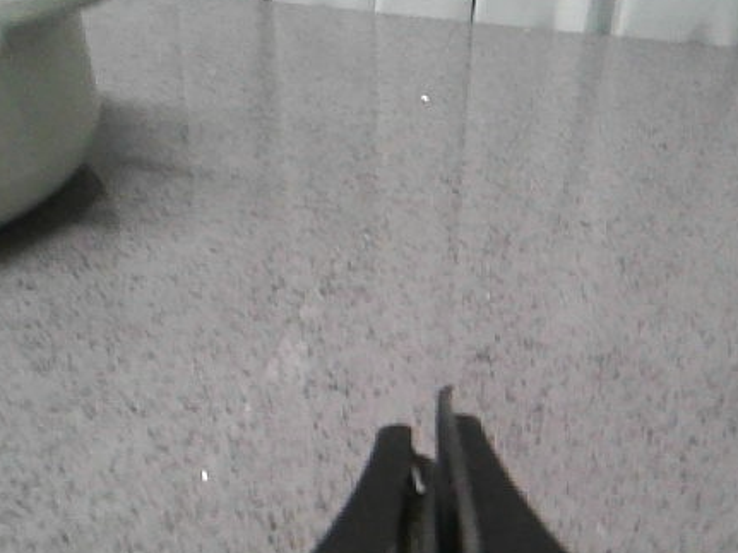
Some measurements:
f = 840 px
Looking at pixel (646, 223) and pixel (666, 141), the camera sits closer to pixel (646, 223).
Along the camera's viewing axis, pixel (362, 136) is 53.5 centimetres out.
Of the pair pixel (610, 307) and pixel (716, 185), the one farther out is pixel (716, 185).
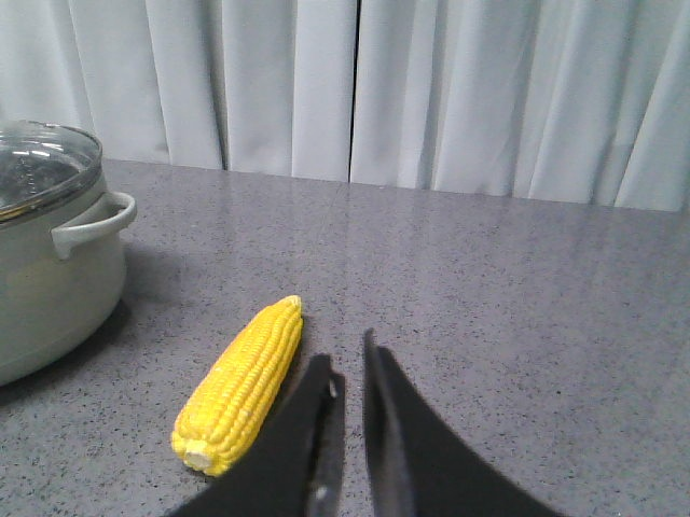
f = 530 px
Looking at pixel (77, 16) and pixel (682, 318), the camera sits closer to pixel (682, 318).
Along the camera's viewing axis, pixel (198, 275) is 55.6 centimetres out.
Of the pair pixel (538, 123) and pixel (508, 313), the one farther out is pixel (538, 123).
